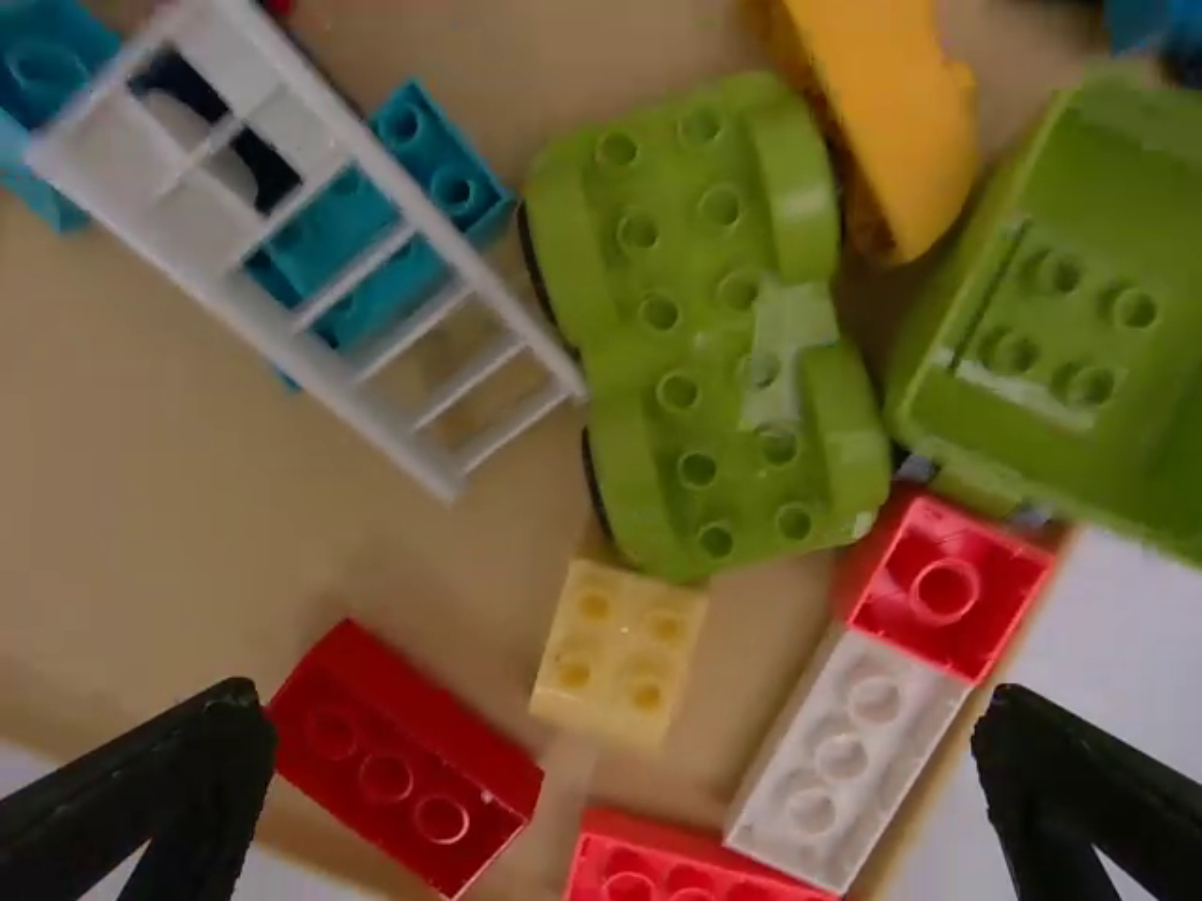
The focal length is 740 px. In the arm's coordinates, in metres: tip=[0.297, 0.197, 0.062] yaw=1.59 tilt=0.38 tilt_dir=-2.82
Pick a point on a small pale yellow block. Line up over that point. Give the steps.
Small pale yellow block: pixel (620, 650)
Where the gripper would land: (657, 581)
Error right in the image ≈ -0.008 m
Error up in the image ≈ -0.017 m
Image right, in the arm's axes = (cos(yaw), sin(yaw)) = (cos(1.59), sin(1.59)) = (-0.019, 1.000)
Image up, in the arm's axes = (-sin(yaw), cos(yaw)) = (-1.000, -0.019)
Move = error right × image right + error up × image up = -0.008 × (-0.019, 1.000) + (-0.017) × (-1.000, -0.019) = (0.017, -0.008) m
Target = tip + move = (0.297, 0.197) + (0.017, -0.008) = (0.314, 0.189) m
Distance to move = √(0.017² + (-0.008)²) = 0.019 m
Lined up before the move (within 0.02 m)? 0.019 < 0.02, so yes
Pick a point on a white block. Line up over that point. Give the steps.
White block: pixel (821, 761)
Where the gripper would land: (657, 581)
Error right in the image ≈ 0.038 m
Error up in the image ≈ -0.046 m
Image right, in the arm's axes = (cos(yaw), sin(yaw)) = (cos(1.59), sin(1.59)) = (-0.019, 1.000)
Image up, in the arm's axes = (-sin(yaw), cos(yaw)) = (-1.000, -0.019)
Move = error right × image right + error up × image up = 0.038 × (-0.019, 1.000) + (-0.046) × (-1.000, -0.019) = (0.045, 0.039) m
Target = tip + move = (0.297, 0.197) + (0.045, 0.039) = (0.342, 0.236) m
Distance to move = √(0.045² + 0.039²) = 0.060 m
Lined up before the move (within 0.02 m)? 0.060 ≥ 0.02, so no
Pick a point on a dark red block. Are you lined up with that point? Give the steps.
Dark red block: pixel (404, 761)
Where the gripper would land: (657, 581)
Error right in the image ≈ -0.060 m
Error up in the image ≈ -0.044 m
Image right, in the arm's axes = (cos(yaw), sin(yaw)) = (cos(1.59), sin(1.59)) = (-0.019, 1.000)
Image up, in the arm's axes = (-sin(yaw), cos(yaw)) = (-1.000, -0.019)
Move = error right × image right + error up × image up = -0.060 × (-0.019, 1.000) + (-0.044) × (-1.000, -0.019) = (0.045, -0.059) m
Target = tip + move = (0.297, 0.197) + (0.045, -0.059) = (0.342, 0.138) m
Distance to move = √(0.045² + (-0.059)²) = 0.074 m
Lined up (within 0.02 m)? 0.074 ≥ 0.02, so no
